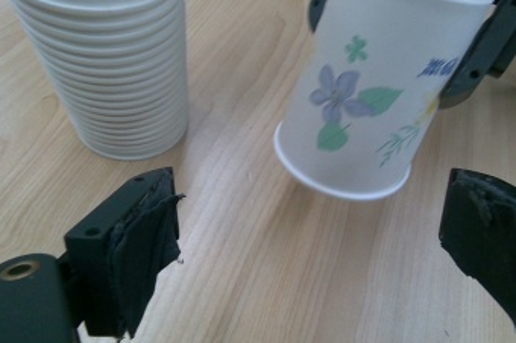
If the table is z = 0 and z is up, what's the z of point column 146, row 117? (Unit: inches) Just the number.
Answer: 1.4
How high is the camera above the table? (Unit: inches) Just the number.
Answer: 7.3
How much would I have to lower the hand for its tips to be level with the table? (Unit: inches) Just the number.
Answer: 3.4
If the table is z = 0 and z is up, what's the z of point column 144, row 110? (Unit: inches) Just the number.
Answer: 1.7
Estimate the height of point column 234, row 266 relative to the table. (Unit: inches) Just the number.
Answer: 0.0
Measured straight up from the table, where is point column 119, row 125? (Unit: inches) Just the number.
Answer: 1.3
